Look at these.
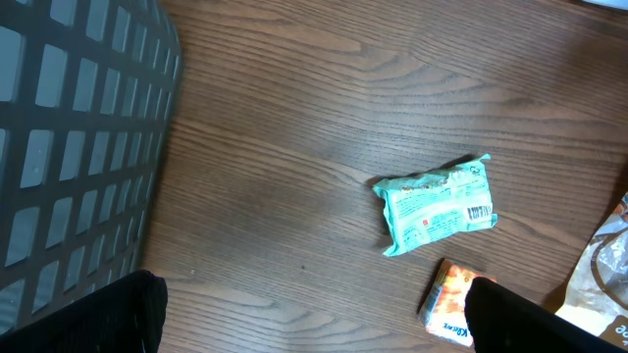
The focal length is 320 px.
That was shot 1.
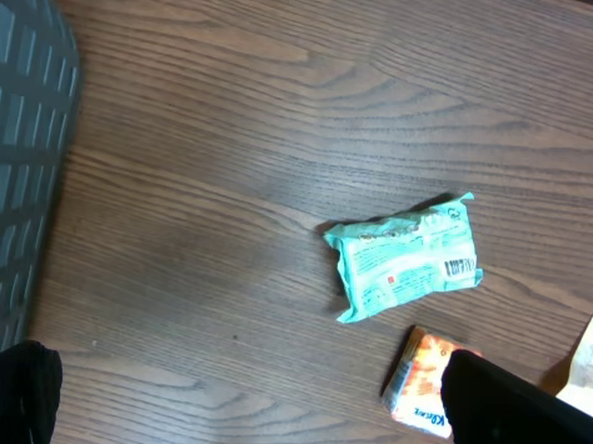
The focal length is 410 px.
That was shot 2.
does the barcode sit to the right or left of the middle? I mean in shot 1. right
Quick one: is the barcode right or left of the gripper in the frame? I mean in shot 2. right
